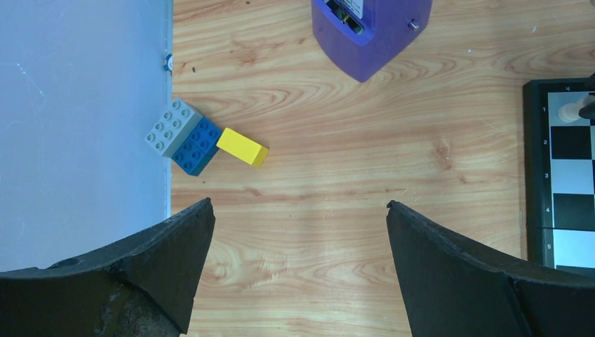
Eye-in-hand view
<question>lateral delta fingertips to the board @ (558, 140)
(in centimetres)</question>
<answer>right by 24.1 centimetres</answer>
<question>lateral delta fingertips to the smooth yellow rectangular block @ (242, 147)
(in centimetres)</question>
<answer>left by 6.6 centimetres</answer>
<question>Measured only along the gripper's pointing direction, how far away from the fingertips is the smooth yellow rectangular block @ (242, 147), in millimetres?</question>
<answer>152 millimetres</answer>
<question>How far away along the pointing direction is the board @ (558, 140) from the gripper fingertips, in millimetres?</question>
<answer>119 millimetres</answer>
